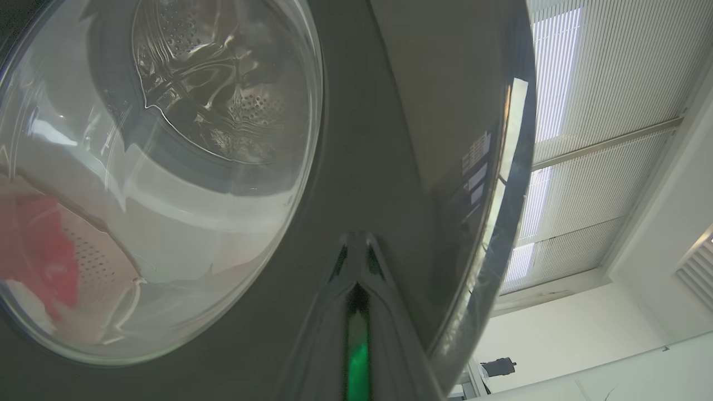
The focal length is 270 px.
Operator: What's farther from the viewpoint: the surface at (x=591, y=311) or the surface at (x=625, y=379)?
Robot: the surface at (x=591, y=311)
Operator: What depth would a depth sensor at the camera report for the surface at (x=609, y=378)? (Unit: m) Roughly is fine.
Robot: 1.2 meters
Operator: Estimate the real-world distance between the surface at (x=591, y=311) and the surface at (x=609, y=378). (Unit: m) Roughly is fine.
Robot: 1.9 meters
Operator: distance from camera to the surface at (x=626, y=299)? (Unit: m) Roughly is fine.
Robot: 2.6 meters
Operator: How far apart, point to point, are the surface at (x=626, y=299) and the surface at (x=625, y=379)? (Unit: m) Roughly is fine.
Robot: 2.1 meters
